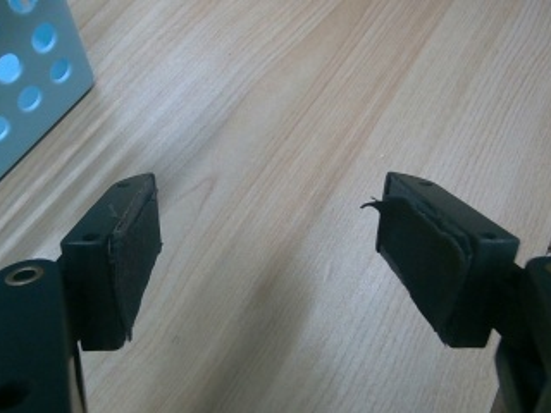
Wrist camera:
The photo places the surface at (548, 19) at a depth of 8.0 inches.
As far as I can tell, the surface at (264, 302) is 5.2 inches from the camera.
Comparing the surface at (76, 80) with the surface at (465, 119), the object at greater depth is the surface at (465, 119).
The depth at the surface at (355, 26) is 7.3 inches.
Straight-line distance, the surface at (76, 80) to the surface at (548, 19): 9.1 inches.
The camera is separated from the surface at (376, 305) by 5.5 inches.
